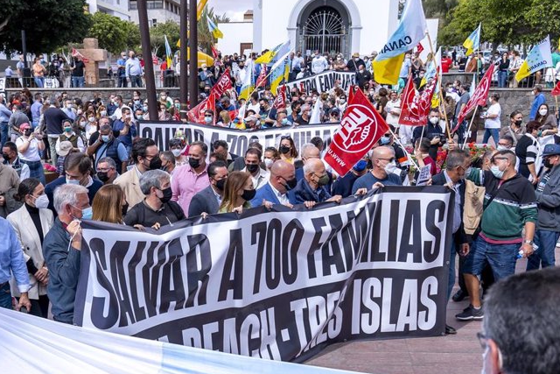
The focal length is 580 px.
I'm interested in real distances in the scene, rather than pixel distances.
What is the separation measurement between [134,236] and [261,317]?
4.17 feet

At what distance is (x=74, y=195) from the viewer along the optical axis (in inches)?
170

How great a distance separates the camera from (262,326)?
4.60 metres

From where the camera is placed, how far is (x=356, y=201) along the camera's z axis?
16.4 feet

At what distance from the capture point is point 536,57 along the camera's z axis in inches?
527

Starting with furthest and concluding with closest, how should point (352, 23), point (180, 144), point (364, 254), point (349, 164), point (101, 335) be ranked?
1. point (352, 23)
2. point (180, 144)
3. point (349, 164)
4. point (364, 254)
5. point (101, 335)

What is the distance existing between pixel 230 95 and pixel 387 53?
40.1ft

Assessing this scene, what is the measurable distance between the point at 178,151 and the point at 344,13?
29530mm

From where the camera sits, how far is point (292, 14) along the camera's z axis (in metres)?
35.4

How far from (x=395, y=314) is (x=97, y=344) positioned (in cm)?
291

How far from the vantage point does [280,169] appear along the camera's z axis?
5.75m

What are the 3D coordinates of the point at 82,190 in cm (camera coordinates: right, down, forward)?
(-147, 3, 436)

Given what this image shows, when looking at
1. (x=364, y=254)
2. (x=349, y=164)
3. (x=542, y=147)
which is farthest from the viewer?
(x=542, y=147)

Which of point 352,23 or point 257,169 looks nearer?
point 257,169

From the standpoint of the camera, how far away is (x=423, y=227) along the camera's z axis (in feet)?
17.1

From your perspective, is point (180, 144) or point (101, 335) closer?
point (101, 335)

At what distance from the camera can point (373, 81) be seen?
2186cm

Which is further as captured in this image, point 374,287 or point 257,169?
point 257,169

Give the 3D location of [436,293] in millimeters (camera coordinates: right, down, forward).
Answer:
(1436, 981, 5346)

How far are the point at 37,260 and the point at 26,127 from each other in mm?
7659

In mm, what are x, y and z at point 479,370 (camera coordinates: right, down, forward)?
(1713, 1581, 4997)

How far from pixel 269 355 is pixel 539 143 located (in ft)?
26.1

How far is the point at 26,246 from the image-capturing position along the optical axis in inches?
190
